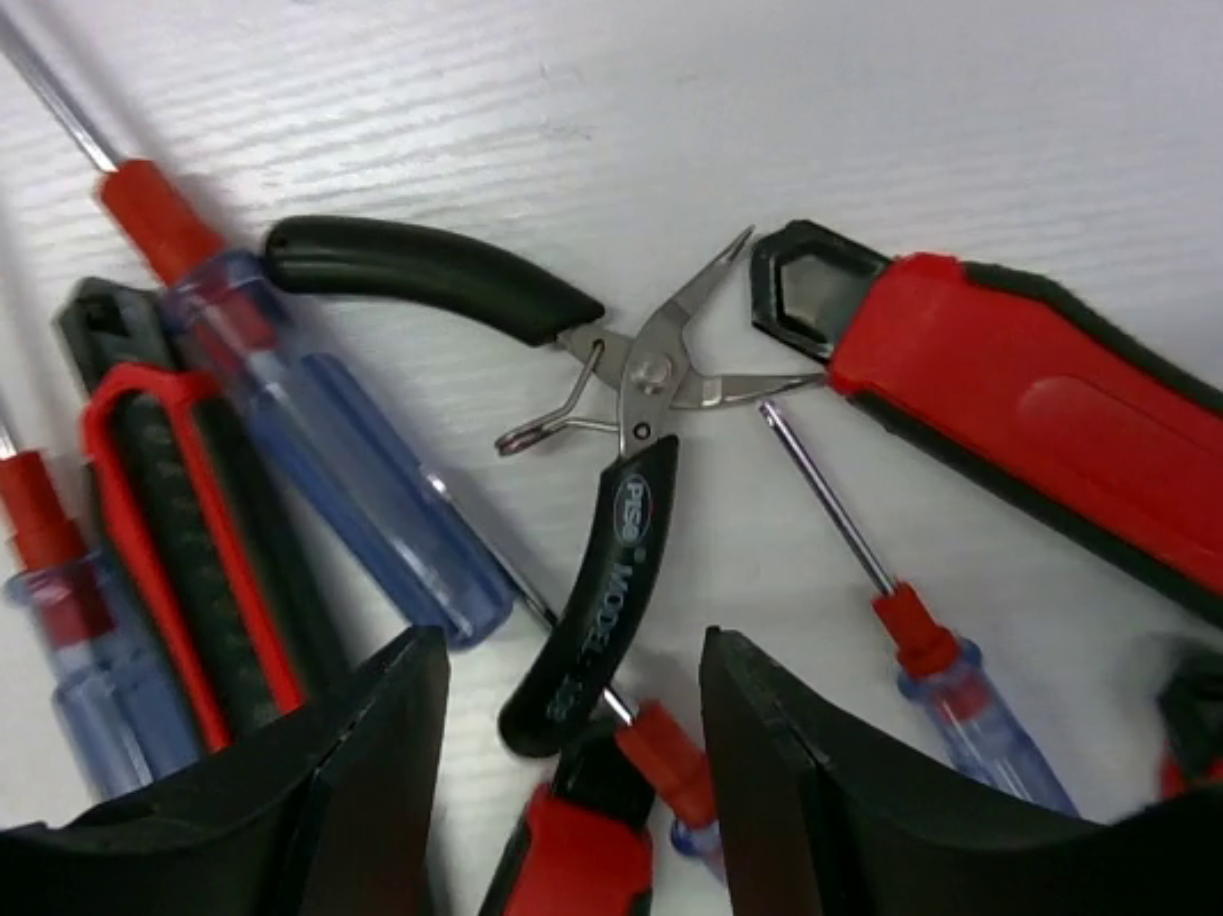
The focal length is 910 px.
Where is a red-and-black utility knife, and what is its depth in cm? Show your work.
Pixel: (976, 360)
Edges: (1008, 498), (1112, 323)
Apparent size = √((1112 - 1008)² + (498 - 323)²) = 204 px
Physical size ≈ 3.1 cm
Distance = focal length · physical size / apparent size = 910 · 3.1 / 204 = 13.8 cm
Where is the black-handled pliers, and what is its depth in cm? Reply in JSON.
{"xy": [452, 273], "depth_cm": 15.3}
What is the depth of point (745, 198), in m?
0.154
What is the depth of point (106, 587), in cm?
17.4
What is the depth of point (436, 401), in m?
0.168
